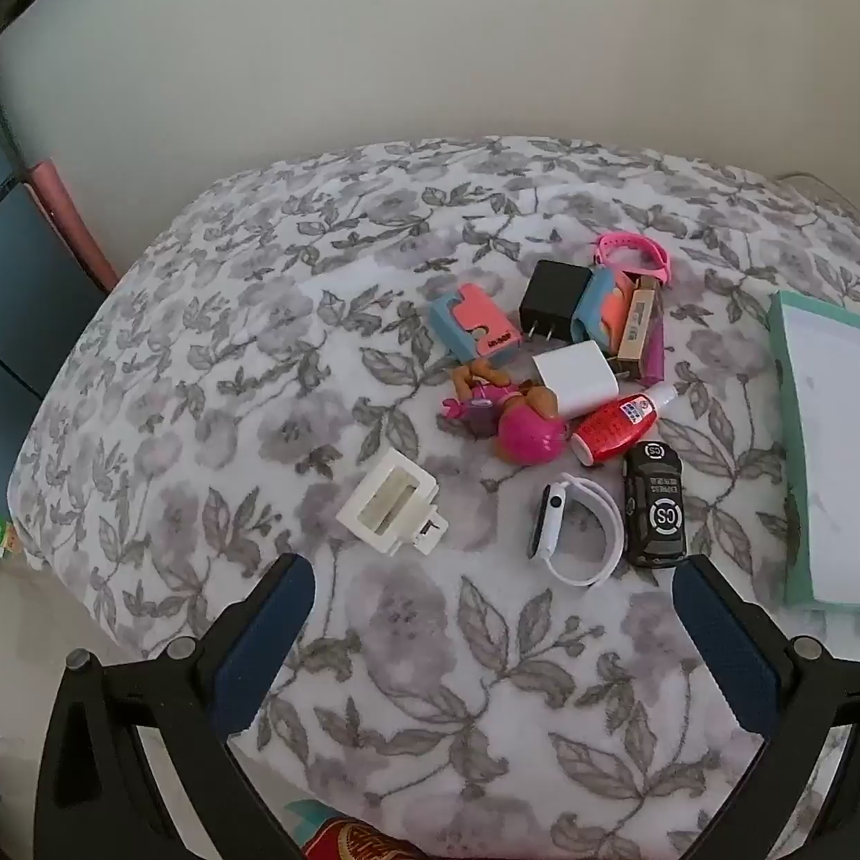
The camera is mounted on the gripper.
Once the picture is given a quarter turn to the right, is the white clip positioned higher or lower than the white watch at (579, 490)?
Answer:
higher
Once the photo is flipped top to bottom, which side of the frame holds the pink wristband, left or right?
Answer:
right
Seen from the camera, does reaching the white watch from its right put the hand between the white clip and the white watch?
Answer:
no
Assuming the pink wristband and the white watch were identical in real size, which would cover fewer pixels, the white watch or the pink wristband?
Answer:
the pink wristband
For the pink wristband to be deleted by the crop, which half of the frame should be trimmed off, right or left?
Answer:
right
